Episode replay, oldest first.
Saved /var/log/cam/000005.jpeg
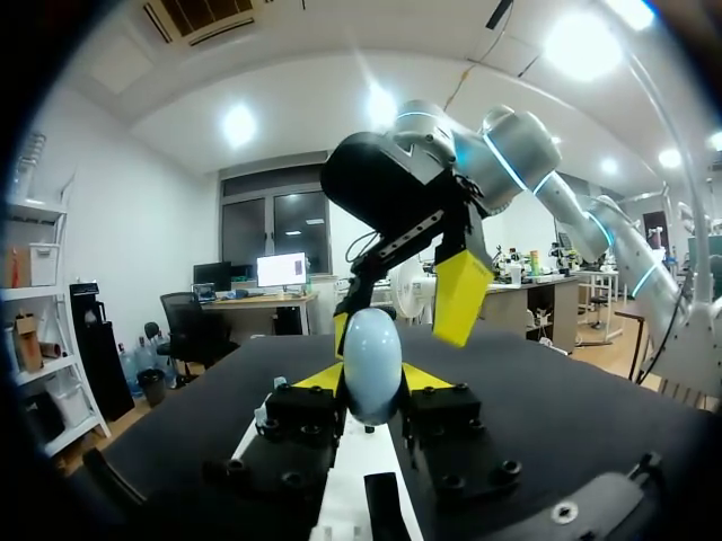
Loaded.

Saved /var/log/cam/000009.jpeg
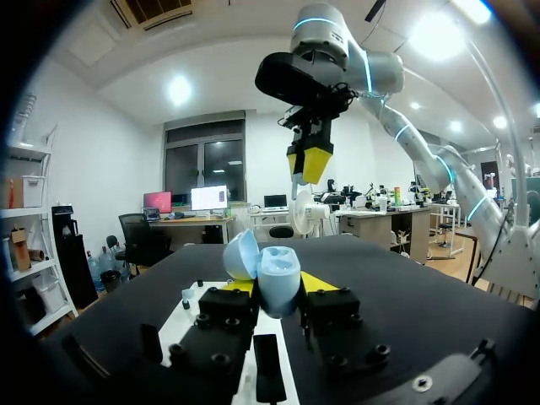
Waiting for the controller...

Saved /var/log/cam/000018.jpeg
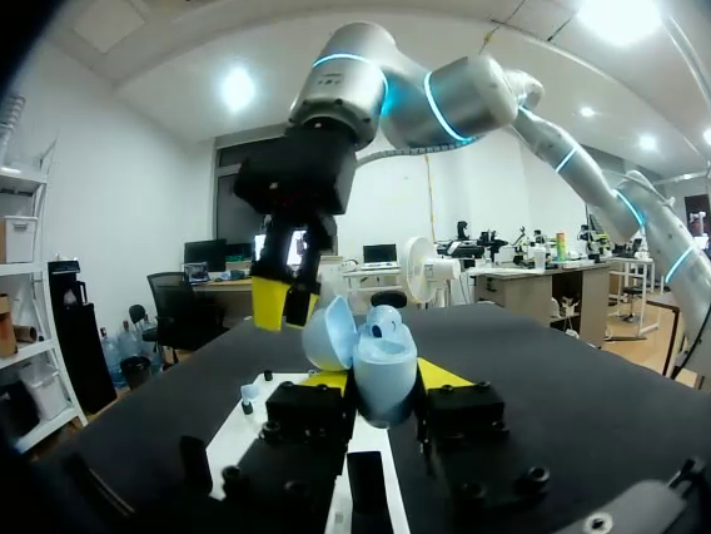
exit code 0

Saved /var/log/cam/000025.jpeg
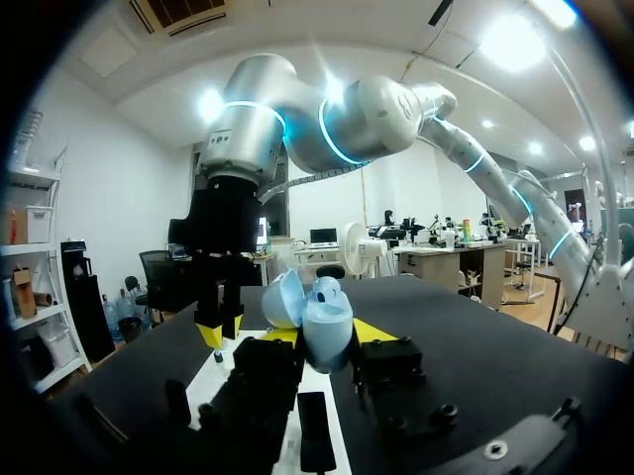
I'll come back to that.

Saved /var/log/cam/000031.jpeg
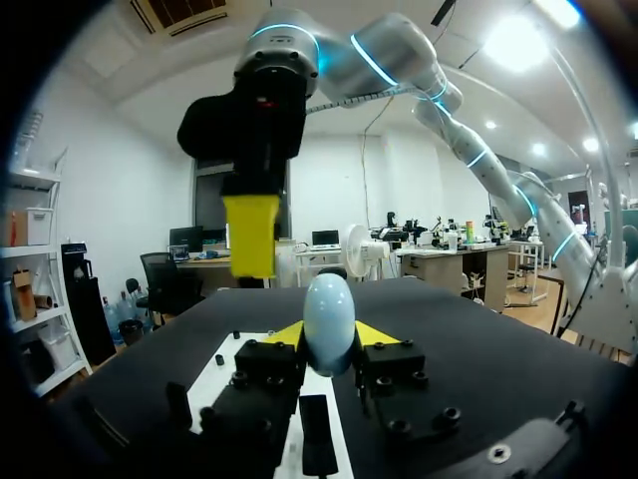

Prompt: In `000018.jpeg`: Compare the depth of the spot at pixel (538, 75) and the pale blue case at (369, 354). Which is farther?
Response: spot at pixel (538, 75)

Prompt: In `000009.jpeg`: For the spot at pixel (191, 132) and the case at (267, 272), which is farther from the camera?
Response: spot at pixel (191, 132)

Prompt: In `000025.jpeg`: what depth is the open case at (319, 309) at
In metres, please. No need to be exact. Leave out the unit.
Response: 0.1

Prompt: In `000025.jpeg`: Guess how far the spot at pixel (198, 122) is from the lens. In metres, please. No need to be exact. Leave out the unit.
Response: 2.0

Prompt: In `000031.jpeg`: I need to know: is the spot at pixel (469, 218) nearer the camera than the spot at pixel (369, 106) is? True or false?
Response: False

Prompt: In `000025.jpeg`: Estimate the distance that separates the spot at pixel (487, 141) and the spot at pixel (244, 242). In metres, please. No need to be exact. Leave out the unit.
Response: 4.1

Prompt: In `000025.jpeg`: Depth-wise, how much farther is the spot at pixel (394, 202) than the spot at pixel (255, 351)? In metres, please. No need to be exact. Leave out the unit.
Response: 2.6

